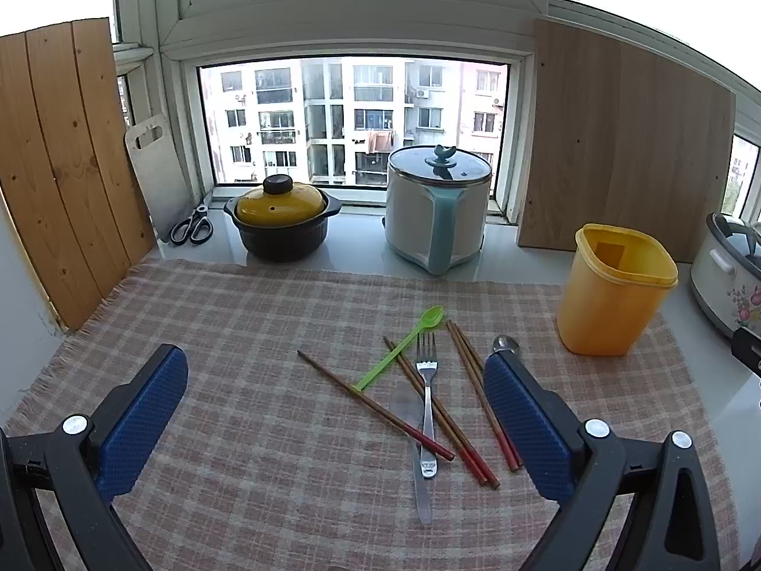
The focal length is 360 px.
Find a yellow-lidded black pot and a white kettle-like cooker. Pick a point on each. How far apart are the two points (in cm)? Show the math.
Yellow-lidded black pot: at (281, 224), depth: about 53.8 cm
White kettle-like cooker: at (438, 207), depth: about 46.0 cm
Difference in the image plane: about 21.8 cm
Depth difference = 53.8 - 46.0 = 7.8 cm
Distance = sqrt(difference in the image plane^2 + depth difference^2) = sqrt(21.8^2 + 7.8^2) = 23.2 cm
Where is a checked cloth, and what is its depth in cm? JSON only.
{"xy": [243, 323], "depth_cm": 46.4}
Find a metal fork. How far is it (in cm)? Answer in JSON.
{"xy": [426, 393], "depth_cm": 35.3}
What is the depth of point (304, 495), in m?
0.27
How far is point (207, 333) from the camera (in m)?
0.45
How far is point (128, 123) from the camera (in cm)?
62.4
